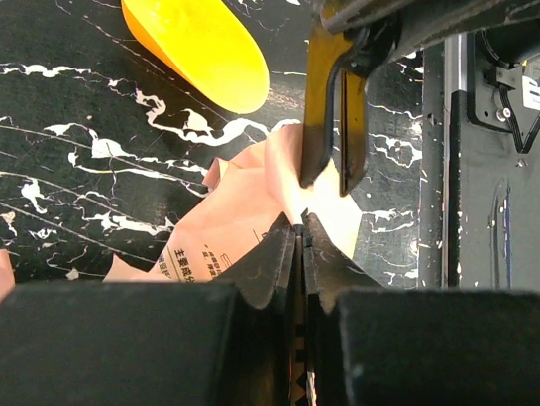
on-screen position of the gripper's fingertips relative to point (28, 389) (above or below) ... Above.
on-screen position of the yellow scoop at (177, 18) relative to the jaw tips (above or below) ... Above.
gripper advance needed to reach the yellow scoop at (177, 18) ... 17 cm.
